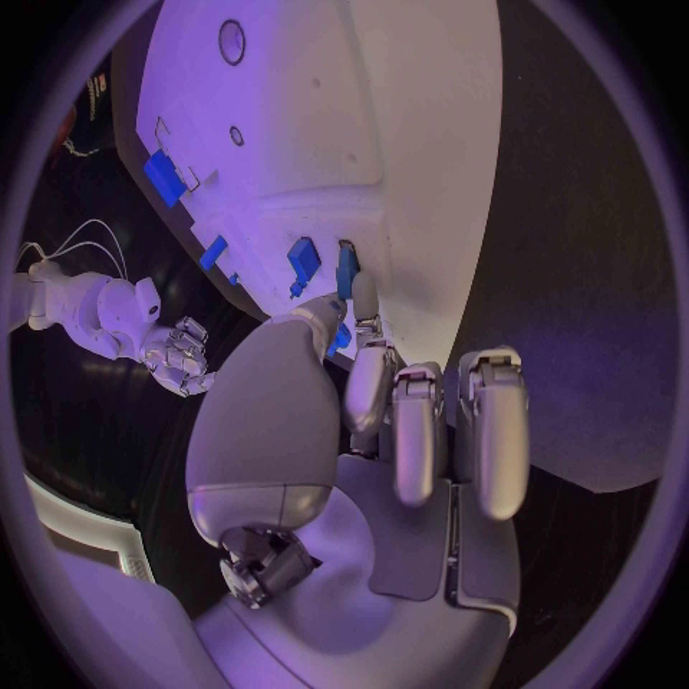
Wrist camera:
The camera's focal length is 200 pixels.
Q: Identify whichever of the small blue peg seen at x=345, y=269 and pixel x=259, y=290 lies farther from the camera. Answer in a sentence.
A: Of the small blue peg seen at x=345, y=269 and pixel x=259, y=290, the one farther from the camera is pixel x=259, y=290.
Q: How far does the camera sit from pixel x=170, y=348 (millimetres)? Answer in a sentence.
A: Along the camera's viewing axis, pixel x=170, y=348 is 216 mm out.
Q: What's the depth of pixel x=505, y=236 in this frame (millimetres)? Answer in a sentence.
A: Pixel x=505, y=236 is at a depth of 69 mm.
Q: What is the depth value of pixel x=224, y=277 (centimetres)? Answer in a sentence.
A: Relative to the camera, pixel x=224, y=277 sits at a depth of 39.8 cm.
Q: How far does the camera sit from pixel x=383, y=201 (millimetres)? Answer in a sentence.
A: The distance between the lens and pixel x=383, y=201 is 91 mm.
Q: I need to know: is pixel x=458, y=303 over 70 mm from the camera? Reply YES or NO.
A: YES
